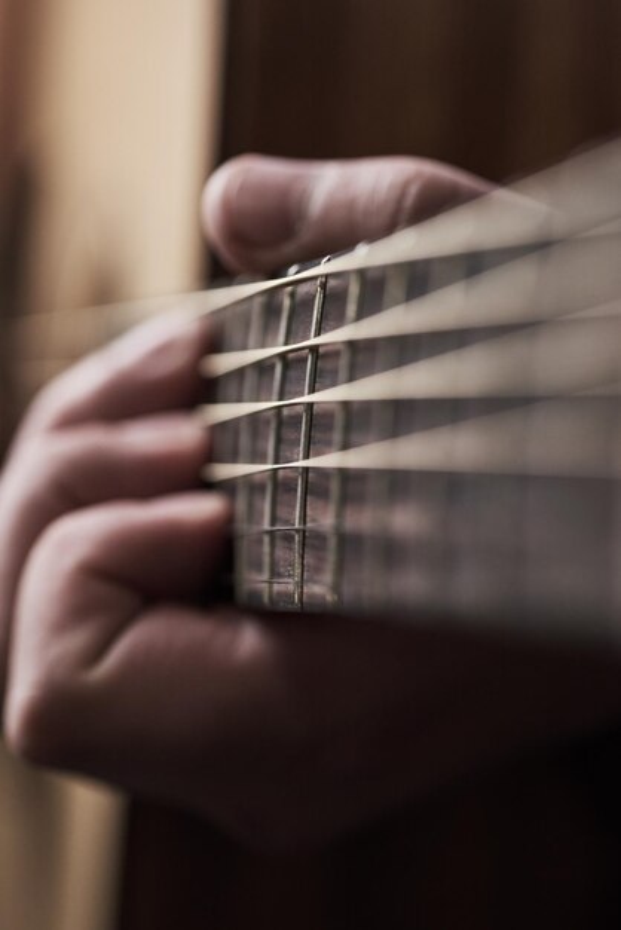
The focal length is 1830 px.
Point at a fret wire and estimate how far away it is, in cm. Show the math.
Location: (306, 441)
Edges: (297, 605), (327, 257)
Apparent size = sqrt((327 - 297)^2 + (605 - 257)^2) = 349 px
True size ≈ 5.0 cm
Distance from the camera = focal length * true size / apparent size = 1830 * 5.0 / 349 = 26.2 cm
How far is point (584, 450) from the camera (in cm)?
21.6
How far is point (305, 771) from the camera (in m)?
0.329
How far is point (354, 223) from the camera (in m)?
0.314
